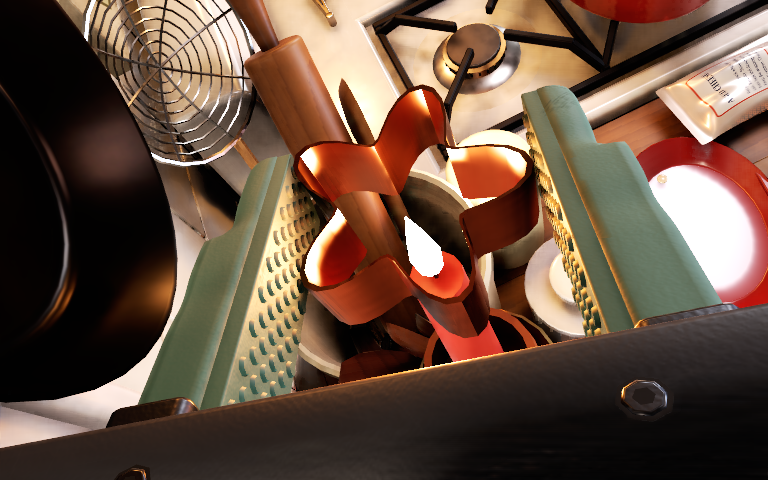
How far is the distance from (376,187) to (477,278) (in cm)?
4.5

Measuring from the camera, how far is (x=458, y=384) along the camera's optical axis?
0.065 meters

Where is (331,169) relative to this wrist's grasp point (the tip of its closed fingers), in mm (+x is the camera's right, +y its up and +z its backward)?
(-19, -1, -4)

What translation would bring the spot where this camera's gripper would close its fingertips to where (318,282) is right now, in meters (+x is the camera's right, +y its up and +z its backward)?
(-0.021, -0.027, 0.010)

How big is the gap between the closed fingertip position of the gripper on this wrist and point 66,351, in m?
0.114

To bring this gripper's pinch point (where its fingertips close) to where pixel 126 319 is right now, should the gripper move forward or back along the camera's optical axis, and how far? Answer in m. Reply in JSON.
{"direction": "forward", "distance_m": 0.056}

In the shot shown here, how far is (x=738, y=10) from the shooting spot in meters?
0.687

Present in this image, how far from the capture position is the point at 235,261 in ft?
0.388

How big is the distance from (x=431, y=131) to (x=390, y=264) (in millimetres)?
42

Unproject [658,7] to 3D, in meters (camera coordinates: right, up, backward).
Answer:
(0.266, 0.226, -0.641)

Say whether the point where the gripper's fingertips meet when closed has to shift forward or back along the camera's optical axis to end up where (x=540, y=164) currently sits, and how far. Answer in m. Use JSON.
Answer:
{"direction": "back", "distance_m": 0.031}

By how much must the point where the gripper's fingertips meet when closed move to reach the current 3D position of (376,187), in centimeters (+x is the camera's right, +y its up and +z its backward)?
(-0.9, -0.5, -0.9)

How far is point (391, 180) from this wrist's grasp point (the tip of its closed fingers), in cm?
0.8

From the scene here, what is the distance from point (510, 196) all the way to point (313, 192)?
4.2 cm

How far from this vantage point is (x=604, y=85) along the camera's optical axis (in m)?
0.708

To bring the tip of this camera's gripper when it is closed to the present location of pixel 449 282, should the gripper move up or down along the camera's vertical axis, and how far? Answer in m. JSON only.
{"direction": "down", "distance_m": 0.029}

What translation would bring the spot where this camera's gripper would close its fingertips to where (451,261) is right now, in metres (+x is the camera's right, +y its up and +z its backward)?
(0.012, -0.024, -0.028)

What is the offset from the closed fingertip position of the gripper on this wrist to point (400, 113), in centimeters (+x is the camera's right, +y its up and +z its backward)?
(-0.3, 1.0, 0.3)

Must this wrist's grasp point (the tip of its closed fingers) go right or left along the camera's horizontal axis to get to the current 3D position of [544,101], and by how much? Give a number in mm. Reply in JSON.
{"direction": "right", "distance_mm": 26}

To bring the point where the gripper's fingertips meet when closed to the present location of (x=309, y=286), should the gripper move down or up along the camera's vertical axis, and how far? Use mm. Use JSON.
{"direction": "down", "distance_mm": 27}
